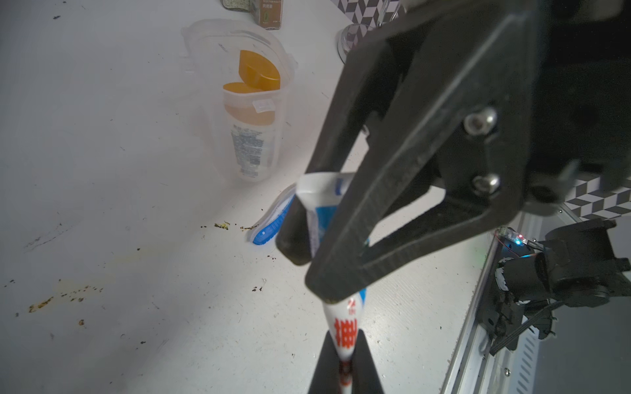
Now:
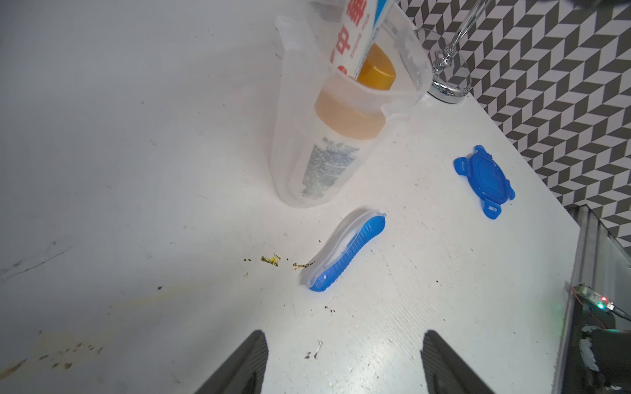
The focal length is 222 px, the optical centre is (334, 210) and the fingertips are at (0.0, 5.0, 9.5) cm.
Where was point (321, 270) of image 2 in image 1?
[261, 229]
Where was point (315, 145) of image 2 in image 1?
[231, 132]
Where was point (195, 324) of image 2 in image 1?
[166, 272]
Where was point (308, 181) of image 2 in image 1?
[240, 161]
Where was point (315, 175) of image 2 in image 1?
[241, 155]
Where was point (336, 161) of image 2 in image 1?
[250, 142]
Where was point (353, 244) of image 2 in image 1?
[287, 208]
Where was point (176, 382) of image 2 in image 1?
[156, 308]
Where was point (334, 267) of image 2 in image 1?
[271, 226]
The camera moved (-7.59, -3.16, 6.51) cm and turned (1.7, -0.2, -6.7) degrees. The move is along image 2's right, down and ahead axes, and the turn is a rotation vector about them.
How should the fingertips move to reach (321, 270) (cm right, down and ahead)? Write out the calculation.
Same point in image 1: (261, 229)
Lens distortion: small
With the camera's turn undone = (261, 229) rotated by (-1.7, 0.2, 6.7) degrees = (260, 227)
Shift in x = 260 − 321 = -61 px
Pixels from centre = 260 − 334 = -74 px
Depth = (focal length × move right − pixels from centre × move ahead) ÷ shift = (222 × (-7.59) − (-74) × 6.51) ÷ (-61) = (-1684.98 − (-481.74)) ÷ (-61) = -1203.24 ÷ (-61) = 19.7 cm
Right of the camera ≈ -1.2 cm
Down from the camera ≈ 5.0 cm
Offset = (right, down, depth) − fingertips = (-1.2, 5.0, 19.7) − (0.0, 5.0, 9.5) = (-1.2, 0.0, 10.2) cm
Would closing now pinch that exact spot? no
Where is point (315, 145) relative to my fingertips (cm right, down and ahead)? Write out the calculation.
Same point in image 1: (231, 132)
Lens distortion: small
With the camera's turn undone = (231, 132) rotated by (-1.7, 0.2, 6.7) degrees = (242, 128)
Shift in x = 242 − 315 = -73 px
Pixels from centre = 242 − 334 = -92 px
Depth = (focal length × move right − pixels from centre × move ahead) ÷ shift = (222 × (-7.59) − (-92) × 6.51) ÷ (-73) = (-1684.98 − (-598.92)) ÷ (-73) = -1086.06 ÷ (-73) = 14.9 cm
Right of the camera ≈ -1.3 cm
Down from the camera ≈ -4.1 cm
Offset = (right, down, depth) − fingertips = (-1.3, -4.1, 14.9) − (0.0, 5.0, 9.5) = (-1.3, -9.1, 5.4) cm
Would closing now pinch that exact spot? no
